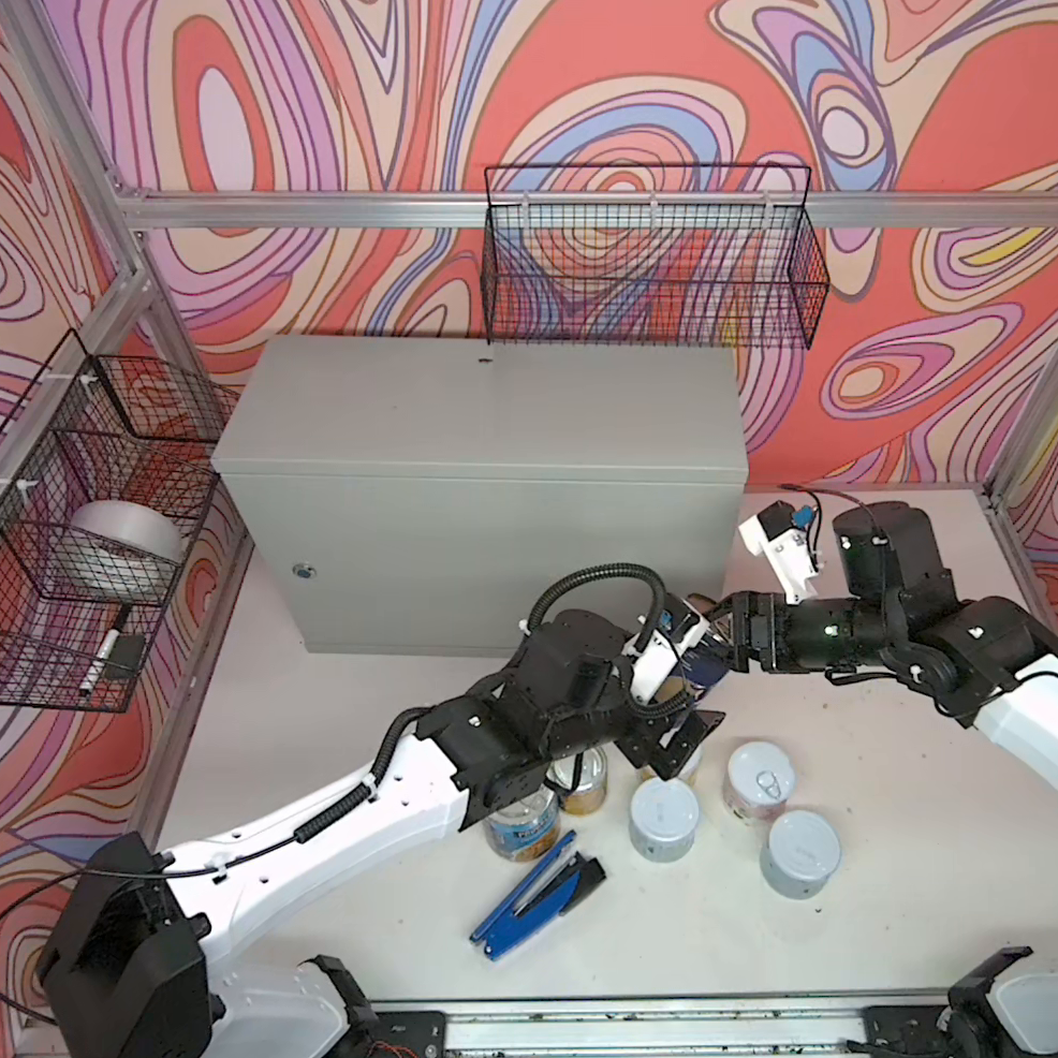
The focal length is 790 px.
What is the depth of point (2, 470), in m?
0.725
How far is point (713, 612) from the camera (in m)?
0.672
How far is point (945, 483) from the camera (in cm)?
130.3
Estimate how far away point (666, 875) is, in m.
0.860
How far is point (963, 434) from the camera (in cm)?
122.7
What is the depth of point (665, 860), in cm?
85.9
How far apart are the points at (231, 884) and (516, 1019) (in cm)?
45.3
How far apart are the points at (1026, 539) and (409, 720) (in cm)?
107.1
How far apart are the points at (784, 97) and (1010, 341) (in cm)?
48.7
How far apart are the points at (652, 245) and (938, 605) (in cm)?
63.1
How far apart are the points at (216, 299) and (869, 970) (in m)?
1.102
